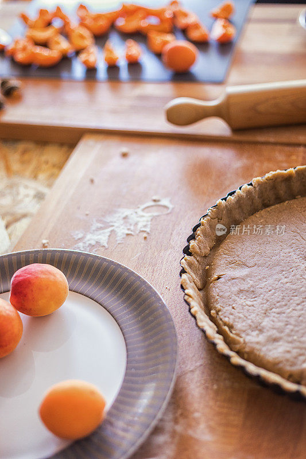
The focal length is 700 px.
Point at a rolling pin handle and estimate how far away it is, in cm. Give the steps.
Position in the image: (190, 110)
Endpoints: (166, 112), (219, 107)
Apparent size = √((219 − 166)² + (112 − 107)²) = 53 px
Physical size ≈ 6.9 cm
Depth = focal length × physical size ÷ apparent size = 700 × 6.9 ÷ 53 = 91.1 cm
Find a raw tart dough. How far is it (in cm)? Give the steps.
Position in the image: (263, 290)
Endpoints: (263, 209), (265, 368)
Apparent size = √((265 − 263)² + (368 − 209)²) = 159 px
Physical size ≈ 14.7 cm
Depth = focal length × physical size ÷ apparent size = 700 × 14.7 ÷ 159 = 64.7 cm
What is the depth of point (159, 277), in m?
0.721
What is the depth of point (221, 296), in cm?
64.8
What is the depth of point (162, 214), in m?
0.798
